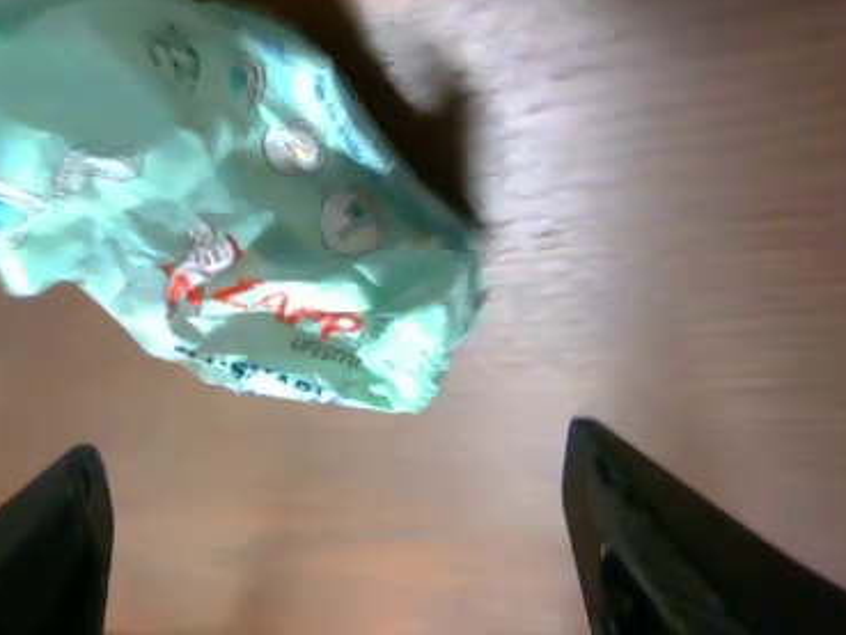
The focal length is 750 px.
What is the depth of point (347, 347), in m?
0.13
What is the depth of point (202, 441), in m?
0.23
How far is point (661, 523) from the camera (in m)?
0.07
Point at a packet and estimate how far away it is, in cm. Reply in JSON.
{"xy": [189, 223], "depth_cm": 11.3}
